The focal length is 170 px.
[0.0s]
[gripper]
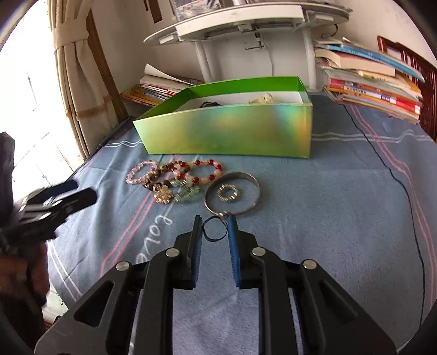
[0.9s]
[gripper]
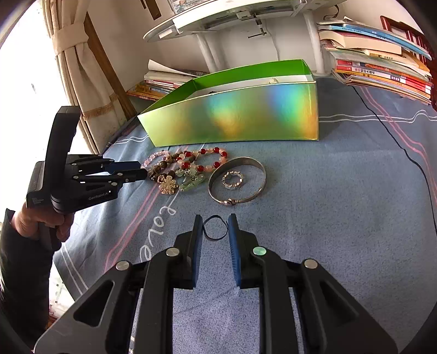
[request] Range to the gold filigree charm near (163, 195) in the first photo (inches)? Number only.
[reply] 7.7
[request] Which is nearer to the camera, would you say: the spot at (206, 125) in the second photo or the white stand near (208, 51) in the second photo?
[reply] spot at (206, 125) in the second photo
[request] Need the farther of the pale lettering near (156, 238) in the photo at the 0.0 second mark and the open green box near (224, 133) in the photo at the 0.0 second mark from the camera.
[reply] open green box
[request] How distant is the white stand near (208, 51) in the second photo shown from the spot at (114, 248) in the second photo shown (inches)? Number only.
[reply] 22.2
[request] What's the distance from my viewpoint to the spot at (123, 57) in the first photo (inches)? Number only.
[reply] 17.9
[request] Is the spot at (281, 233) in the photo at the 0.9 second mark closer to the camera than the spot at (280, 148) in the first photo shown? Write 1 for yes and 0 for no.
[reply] 1
